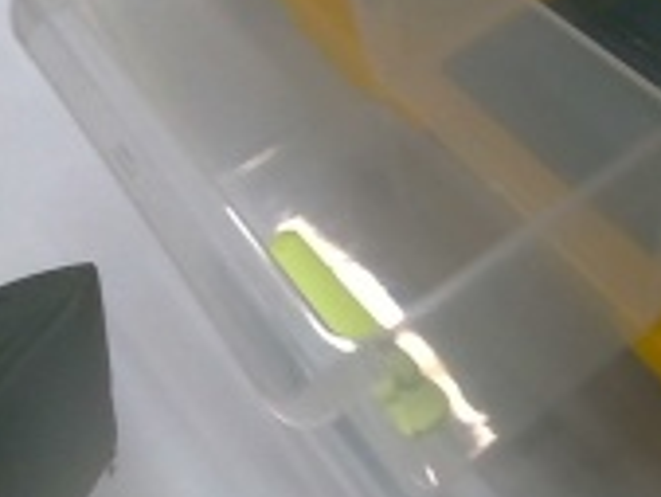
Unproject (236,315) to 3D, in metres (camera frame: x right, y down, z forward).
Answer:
(-0.014, 0.010, 0.131)

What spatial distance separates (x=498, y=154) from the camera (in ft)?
0.688

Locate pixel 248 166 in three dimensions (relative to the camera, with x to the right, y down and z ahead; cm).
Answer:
(-2.6, -2.6, 27.7)

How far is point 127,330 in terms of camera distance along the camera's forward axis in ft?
0.822

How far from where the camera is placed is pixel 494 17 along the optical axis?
0.557 feet

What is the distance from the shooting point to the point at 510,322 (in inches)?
5.45

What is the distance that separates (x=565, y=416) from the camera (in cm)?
21.1

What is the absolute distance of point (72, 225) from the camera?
27.7 cm

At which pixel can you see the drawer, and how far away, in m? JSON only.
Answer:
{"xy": [381, 193], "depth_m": 0.261}

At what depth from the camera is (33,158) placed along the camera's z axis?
296 millimetres

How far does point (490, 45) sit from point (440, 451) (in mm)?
86

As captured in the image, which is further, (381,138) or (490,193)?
(381,138)

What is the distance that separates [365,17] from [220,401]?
0.110 m

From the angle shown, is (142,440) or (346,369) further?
(142,440)

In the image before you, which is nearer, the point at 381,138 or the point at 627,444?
the point at 627,444

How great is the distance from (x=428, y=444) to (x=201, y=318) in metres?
0.104

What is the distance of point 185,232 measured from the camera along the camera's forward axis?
140 mm

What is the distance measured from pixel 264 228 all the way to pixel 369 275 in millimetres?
38
